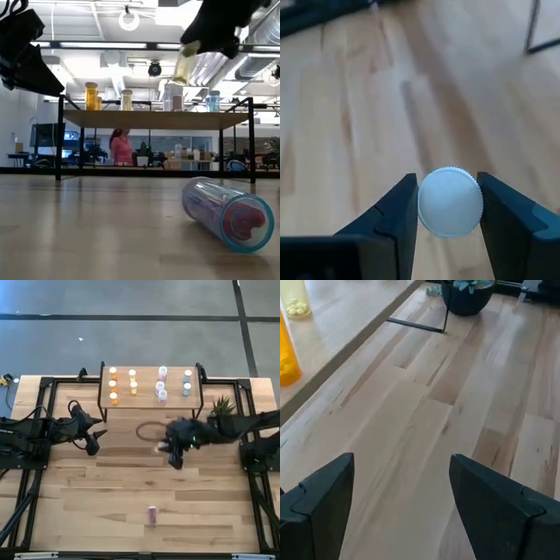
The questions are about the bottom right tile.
depth from camera for pixel (422,394)
[A] 58.8 inches
[B] 29.2 inches
[C] 7.2 inches
[D] 14.5 inches
=> D
depth from camera for pixel (431,415)
[A] 13.6 inches
[B] 6.9 inches
=> A
depth from camera for pixel (377,540)
[A] 5.8 inches
[B] 14.8 inches
[C] 9.3 inches
[D] 3.7 inches
=> C
depth from camera for pixel (370,312)
[A] 8.7 inches
[B] 18.6 inches
=> A
depth from camera for pixel (418,519)
[A] 9.9 inches
[B] 4.2 inches
[C] 6.5 inches
[D] 15.2 inches
=> A
